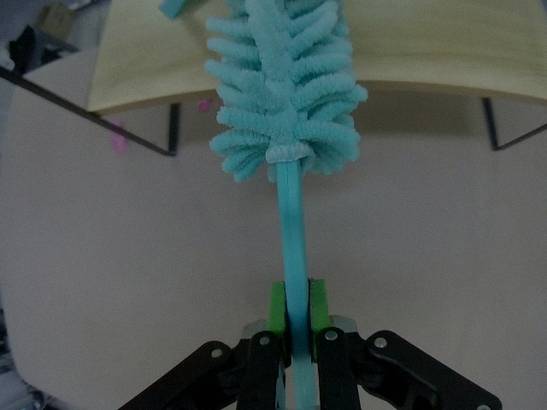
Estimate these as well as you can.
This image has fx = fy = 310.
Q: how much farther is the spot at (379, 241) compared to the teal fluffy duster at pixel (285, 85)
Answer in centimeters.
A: Around 19.8cm.
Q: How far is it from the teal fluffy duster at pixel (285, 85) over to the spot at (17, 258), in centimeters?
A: Around 53.3cm.
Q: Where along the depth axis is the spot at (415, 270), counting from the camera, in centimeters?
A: Around 31.5cm.
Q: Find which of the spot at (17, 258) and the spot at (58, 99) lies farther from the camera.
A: The spot at (17, 258).
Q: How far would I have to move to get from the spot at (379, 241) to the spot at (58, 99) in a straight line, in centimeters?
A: Around 32.6cm.
